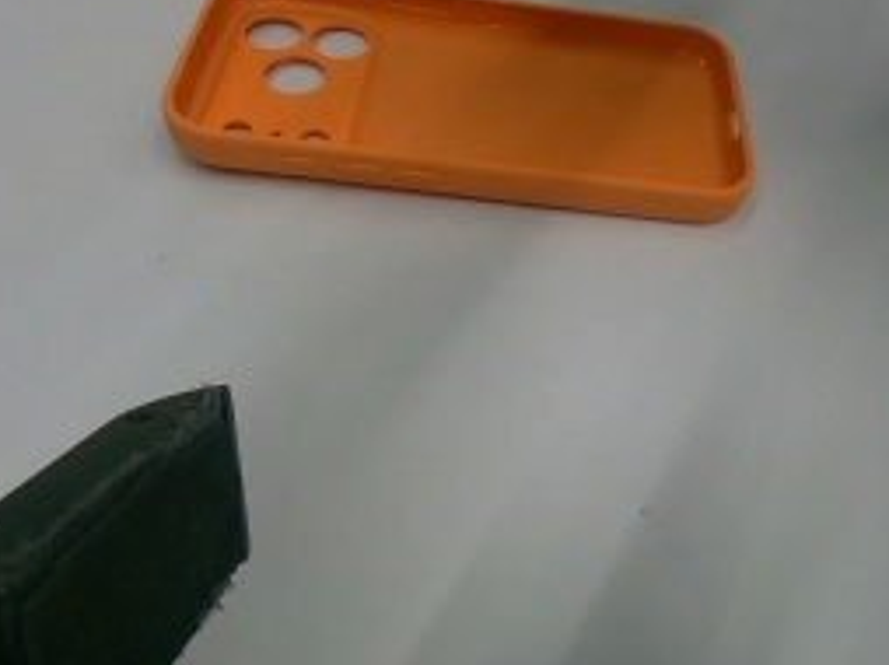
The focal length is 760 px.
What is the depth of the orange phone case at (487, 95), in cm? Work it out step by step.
Real span ≈ 15.5 cm
Edge pixels: (180, 60), (746, 125)
Span in the image = √((746 − 180)² + (125 − 60)²) = 570 px
Depth = focal length × real span / span in the image = 760 × 15.5 / 570 = 20.7 cm
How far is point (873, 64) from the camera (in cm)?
25.4
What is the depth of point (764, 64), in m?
0.246
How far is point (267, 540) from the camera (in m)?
0.145
